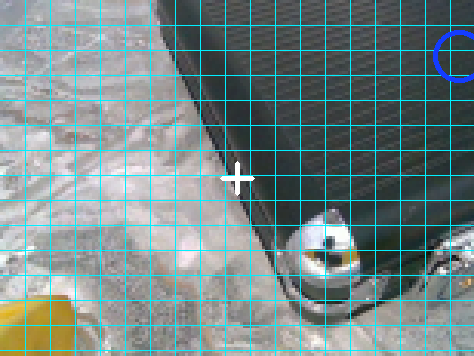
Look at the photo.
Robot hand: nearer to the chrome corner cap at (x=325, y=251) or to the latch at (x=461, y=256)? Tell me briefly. Closer one's the chrome corner cap.
